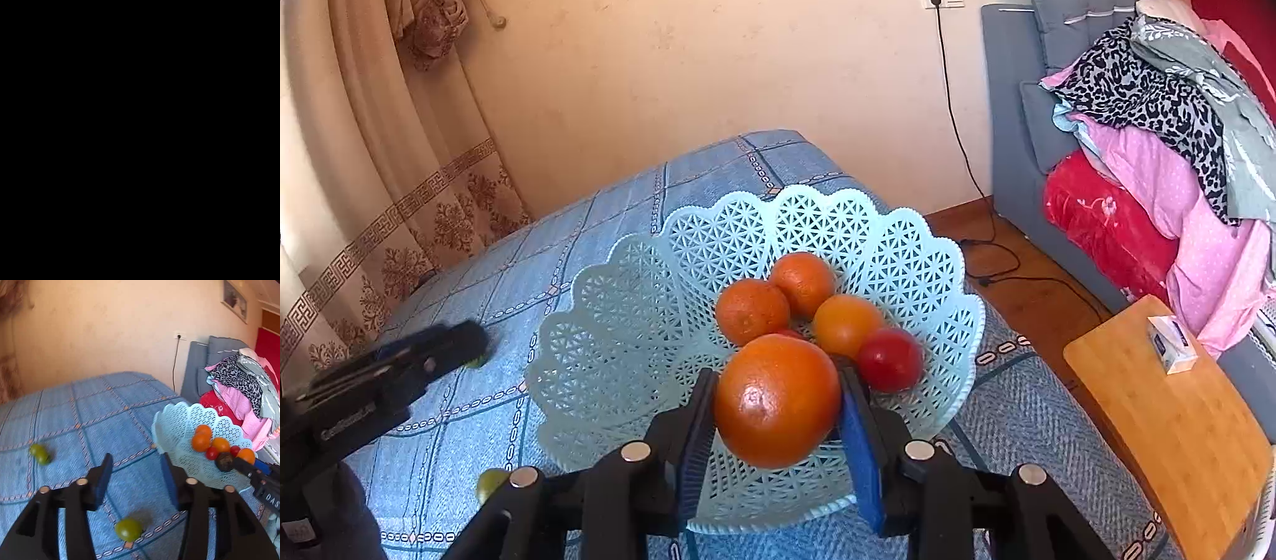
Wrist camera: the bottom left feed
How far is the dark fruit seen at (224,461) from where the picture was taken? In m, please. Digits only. 0.19
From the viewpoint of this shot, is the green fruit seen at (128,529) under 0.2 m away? yep
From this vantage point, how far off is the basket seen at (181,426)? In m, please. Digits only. 0.27
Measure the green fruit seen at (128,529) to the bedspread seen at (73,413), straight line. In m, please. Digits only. 0.29
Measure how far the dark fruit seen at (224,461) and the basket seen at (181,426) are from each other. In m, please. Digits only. 0.12
